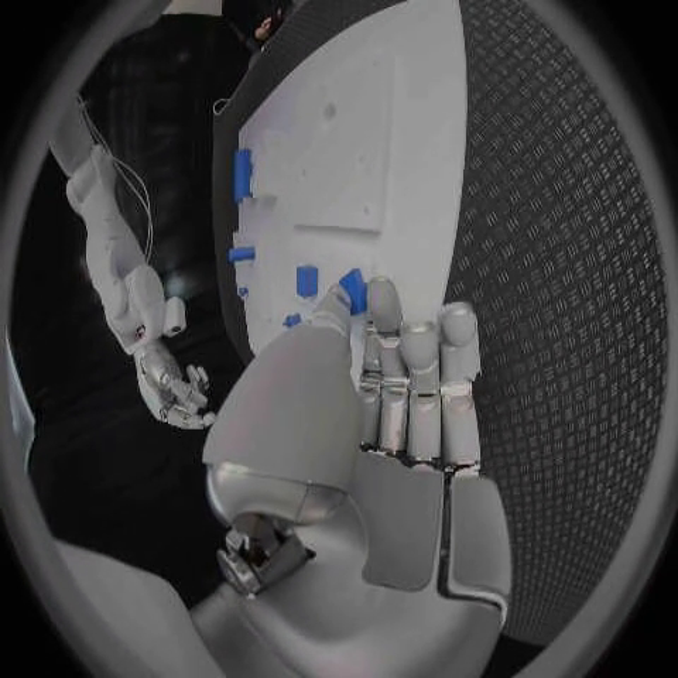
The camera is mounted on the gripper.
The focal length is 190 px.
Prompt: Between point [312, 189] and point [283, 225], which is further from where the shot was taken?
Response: Point [283, 225].

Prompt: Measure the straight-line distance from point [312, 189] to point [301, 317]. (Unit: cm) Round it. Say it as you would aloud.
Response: Eleven centimetres.

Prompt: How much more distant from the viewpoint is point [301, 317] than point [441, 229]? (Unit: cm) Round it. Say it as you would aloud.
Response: Twelve centimetres.

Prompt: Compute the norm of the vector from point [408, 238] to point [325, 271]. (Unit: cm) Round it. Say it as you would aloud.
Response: Eight centimetres.

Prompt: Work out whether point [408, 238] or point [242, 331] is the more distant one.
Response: Point [242, 331].

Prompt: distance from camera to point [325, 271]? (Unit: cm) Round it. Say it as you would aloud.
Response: Seventeen centimetres.

